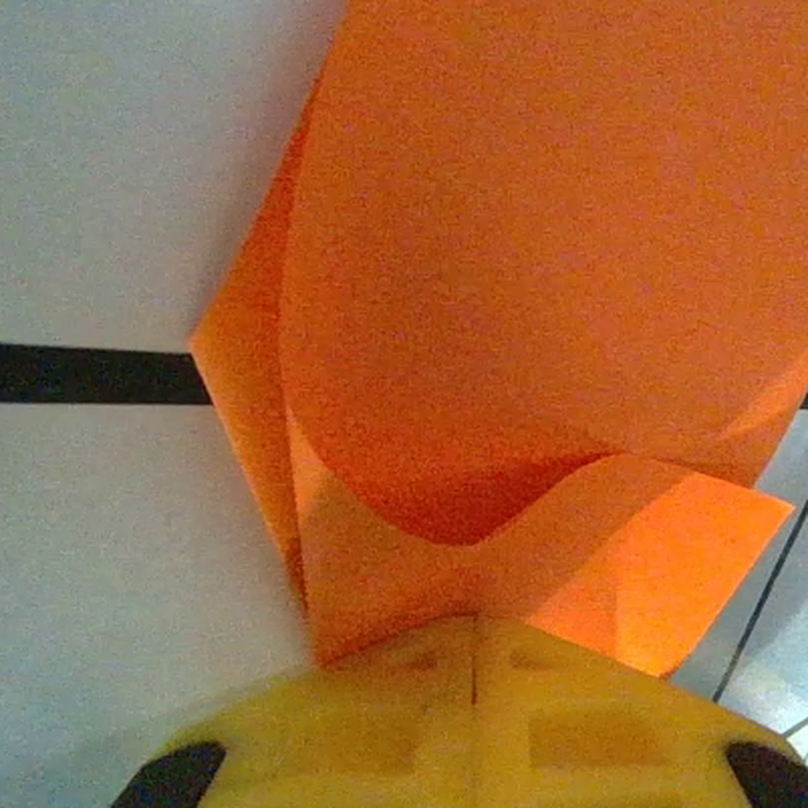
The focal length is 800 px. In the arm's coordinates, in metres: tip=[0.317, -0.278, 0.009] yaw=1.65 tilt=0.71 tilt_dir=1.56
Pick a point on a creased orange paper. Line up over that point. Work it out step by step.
Creased orange paper: pixel (623, 127)
Spot straight below the gripper: (458, 650)
Error right in the picture ≈ 0.018 m
Error up in the picture ≈ 0.058 m
Picture right, in the arm's axes = (cos(yaw), sin(yaw)) = (cos(1.65), sin(1.65)) = (-0.079, 0.997)
Picture up, in the arm's axes = (-sin(yaw), cos(yaw)) = (-0.997, -0.079)
Move = error right · picture right + error up · picture up = 0.018 · (-0.079, 0.997) + 0.058 · (-0.997, -0.079) = (-0.059, 0.013) m
Goal = tip + move = (0.317, -0.278) + (-0.059, 0.013) = (0.258, -0.265) m
Distance to move = √((-0.059)² + 0.013²) = 0.060 m
Lined up before moving (within 0.02 m)? 0.060 ≥ 0.02, so no
